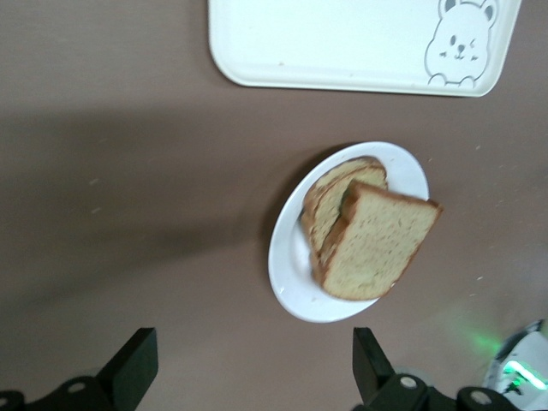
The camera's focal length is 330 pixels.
**The gripper needs to line up with the plate at <291, 274>; what side-to-side move does that take?**
0.026 metres to the right

